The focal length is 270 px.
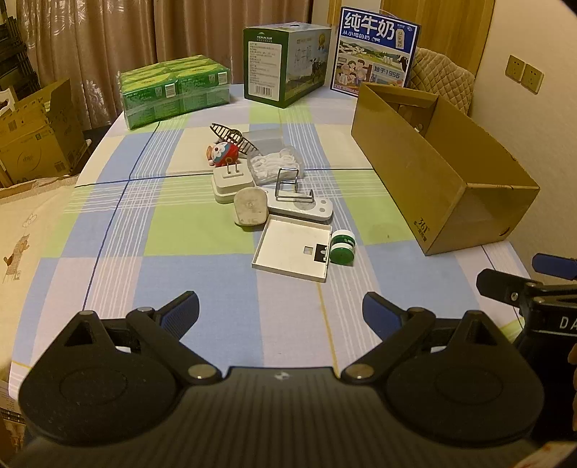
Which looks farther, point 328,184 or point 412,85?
point 412,85

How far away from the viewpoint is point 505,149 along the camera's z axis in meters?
0.334

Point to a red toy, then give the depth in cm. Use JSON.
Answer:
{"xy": [222, 155], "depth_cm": 40.9}

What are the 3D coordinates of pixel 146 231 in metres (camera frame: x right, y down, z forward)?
(-0.188, 0.003, 0.341)

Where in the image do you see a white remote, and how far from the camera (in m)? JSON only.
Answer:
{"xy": [303, 209], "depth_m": 0.363}

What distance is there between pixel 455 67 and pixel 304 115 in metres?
0.636

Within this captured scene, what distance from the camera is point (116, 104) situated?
1.339m

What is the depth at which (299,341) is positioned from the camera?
25.7 cm

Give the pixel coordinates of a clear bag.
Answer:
(274, 162)

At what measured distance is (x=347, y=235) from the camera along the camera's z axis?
318 millimetres

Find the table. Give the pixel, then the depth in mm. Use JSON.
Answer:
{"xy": [108, 252], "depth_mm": 310}

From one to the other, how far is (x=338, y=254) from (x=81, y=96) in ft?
5.988

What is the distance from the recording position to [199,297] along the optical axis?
0.930 feet

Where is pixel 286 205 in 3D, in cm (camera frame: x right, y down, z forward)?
(0.5, -3.3, 36.8)

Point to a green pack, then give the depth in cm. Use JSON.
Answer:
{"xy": [173, 90], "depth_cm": 51.4}

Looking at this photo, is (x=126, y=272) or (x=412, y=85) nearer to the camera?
(x=126, y=272)

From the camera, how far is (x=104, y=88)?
4.036 feet

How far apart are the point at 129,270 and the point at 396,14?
937mm

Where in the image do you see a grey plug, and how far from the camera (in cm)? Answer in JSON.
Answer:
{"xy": [251, 207], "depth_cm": 34.2}

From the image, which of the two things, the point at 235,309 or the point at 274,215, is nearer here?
the point at 235,309

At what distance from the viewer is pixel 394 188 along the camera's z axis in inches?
15.88

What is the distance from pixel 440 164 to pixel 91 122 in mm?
1921

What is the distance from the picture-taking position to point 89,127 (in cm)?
137.2
